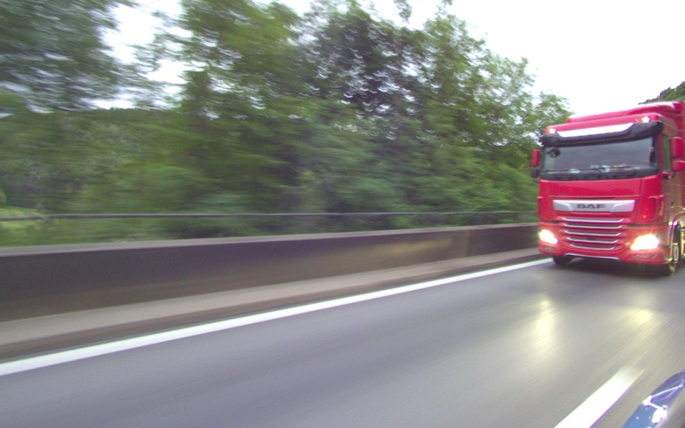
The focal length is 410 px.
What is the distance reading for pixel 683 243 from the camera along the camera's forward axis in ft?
32.3

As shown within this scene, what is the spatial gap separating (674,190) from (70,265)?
11.0m

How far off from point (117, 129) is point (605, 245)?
103 feet

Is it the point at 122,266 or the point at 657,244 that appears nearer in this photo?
the point at 122,266

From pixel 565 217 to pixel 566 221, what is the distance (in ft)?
0.28

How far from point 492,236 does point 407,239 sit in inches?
144

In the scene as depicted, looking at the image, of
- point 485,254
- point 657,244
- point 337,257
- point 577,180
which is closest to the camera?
point 337,257

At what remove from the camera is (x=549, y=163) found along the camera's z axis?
10.2m

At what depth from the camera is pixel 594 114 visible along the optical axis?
9.69 m

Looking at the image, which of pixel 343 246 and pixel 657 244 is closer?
pixel 343 246

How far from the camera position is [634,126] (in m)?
8.90

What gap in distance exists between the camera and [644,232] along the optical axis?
344 inches

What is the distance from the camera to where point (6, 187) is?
2304cm

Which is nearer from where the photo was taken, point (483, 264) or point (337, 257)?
point (337, 257)

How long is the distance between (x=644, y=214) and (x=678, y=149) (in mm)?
1407

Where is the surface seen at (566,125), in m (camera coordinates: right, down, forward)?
(5.36, -2.06, 10.00)

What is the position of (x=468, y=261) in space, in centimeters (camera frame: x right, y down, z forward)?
(295, 107, 977)

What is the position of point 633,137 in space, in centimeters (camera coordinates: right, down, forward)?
(625, -158, 900)

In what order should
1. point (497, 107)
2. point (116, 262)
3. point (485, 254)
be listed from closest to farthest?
point (116, 262) < point (485, 254) < point (497, 107)

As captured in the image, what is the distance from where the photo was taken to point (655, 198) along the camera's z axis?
8600 millimetres

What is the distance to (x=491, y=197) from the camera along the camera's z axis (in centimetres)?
2572

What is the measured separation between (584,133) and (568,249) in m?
2.58

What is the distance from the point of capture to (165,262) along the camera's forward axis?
5.38m
